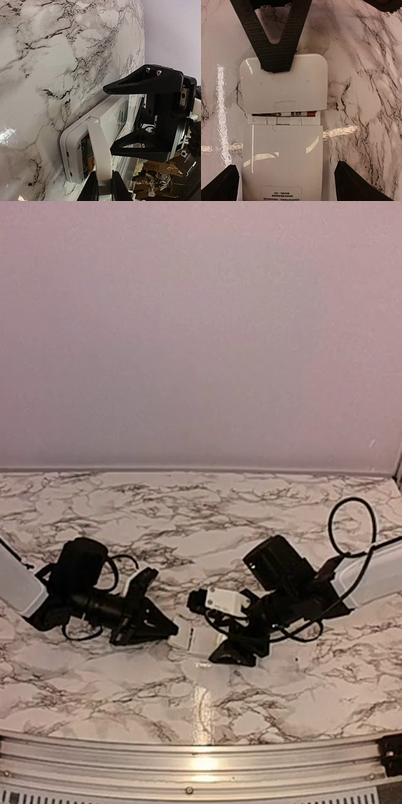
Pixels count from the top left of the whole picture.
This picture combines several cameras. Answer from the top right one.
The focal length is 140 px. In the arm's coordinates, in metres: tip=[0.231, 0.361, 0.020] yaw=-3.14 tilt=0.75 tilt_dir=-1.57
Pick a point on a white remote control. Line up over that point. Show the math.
White remote control: pixel (283, 159)
Spot straight below the gripper: (287, 171)
Offset right in the image ~ -0.003 m
Offset up in the image ~ 0.010 m
Image right, in the arm's axes = (cos(yaw), sin(yaw)) = (cos(-3.14), sin(-3.14)) = (-1.000, -0.002)
Image up, in the arm's axes = (-sin(yaw), cos(yaw)) = (0.002, -1.000)
Move = offset right * image right + offset up * image up = -0.003 * (-1.000, -0.002) + 0.010 * (0.002, -1.000) = (0.003, -0.010) m
Target = tip + move = (0.231, 0.361) + (0.003, -0.010) = (0.234, 0.351) m
Distance to move = sqrt(0.003**2 + (-0.010)**2) = 0.010 m
Lined up before moving (within 0.02 m)? 0.010 < 0.02, so yes
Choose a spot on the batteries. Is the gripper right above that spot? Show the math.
Batteries: pixel (291, 113)
Spot straight below the gripper: (287, 171)
Offset right in the image ~ 0.003 m
Offset up in the image ~ 0.041 m
Image right, in the arm's axes = (cos(yaw), sin(yaw)) = (cos(-3.14), sin(-3.14)) = (-1.000, -0.002)
Image up, in the arm's axes = (-sin(yaw), cos(yaw)) = (0.002, -1.000)
Move = offset right * image right + offset up * image up = 0.003 * (-1.000, -0.002) + 0.041 * (0.002, -1.000) = (-0.003, -0.041) m
Target = tip + move = (0.231, 0.361) + (-0.003, -0.041) = (0.228, 0.320) m
Distance to move = sqrt((-0.003)**2 + (-0.041)**2) = 0.041 m
Lined up (within 0.02 m)? 0.041 >= 0.02, so no
